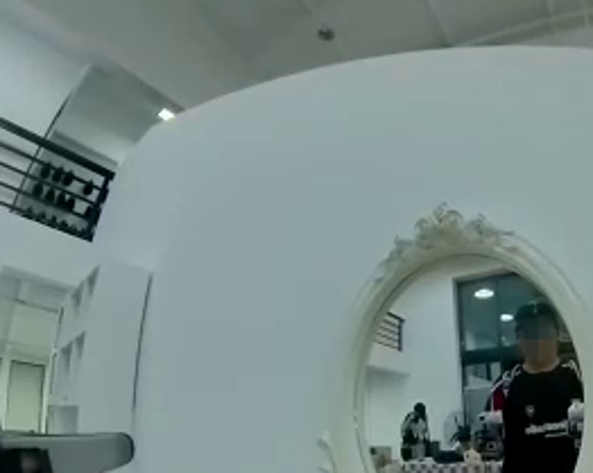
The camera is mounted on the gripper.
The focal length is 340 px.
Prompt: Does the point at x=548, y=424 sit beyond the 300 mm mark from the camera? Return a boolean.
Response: true

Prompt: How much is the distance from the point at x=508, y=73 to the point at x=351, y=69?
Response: 578 mm

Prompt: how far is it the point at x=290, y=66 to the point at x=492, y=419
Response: 5114 mm

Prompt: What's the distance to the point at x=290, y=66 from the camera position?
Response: 4863 mm

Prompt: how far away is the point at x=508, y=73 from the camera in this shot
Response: 759 mm

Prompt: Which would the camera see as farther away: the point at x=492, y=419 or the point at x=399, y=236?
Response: the point at x=399, y=236

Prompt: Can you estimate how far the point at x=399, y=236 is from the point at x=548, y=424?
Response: 466 mm

